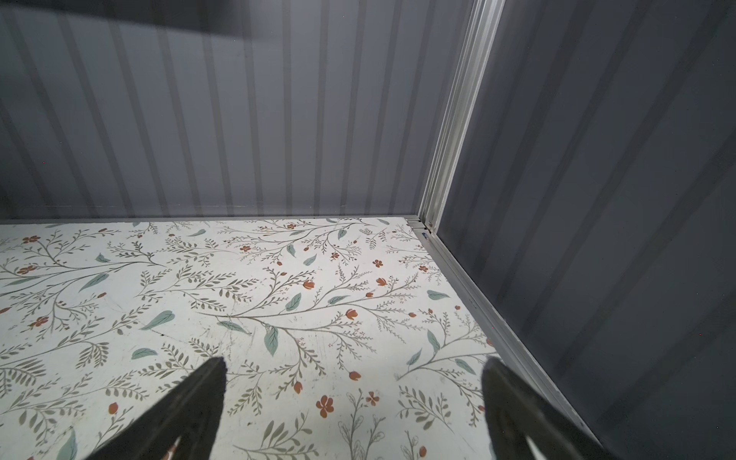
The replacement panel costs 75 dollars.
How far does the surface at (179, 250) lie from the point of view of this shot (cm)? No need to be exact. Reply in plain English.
It's about 39 cm away.
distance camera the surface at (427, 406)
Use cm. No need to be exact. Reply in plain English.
It's 25 cm away.
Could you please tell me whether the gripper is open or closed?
The gripper appears to be open, with a wide gap between its two fingers.
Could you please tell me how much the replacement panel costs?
75 dollars
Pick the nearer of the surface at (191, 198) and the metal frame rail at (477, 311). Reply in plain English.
It's the metal frame rail at (477, 311).
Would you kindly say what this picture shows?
It shows an empty white surface with a floral and leaf pattern, enclosed by grey striped panels, with two dark, blurry gripper fingers at the bottom.
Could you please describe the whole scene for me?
A white surface printed with branches, green leaves and reddish-brown flowers fills the lower part of the view, and no objects are resting on it. Grey panels with darker stripes stand at the back and on the right, with pale metal-looking rails along the corner and the right edge. Two dark, out-of-focus gripper fingers reach in from the bottom.
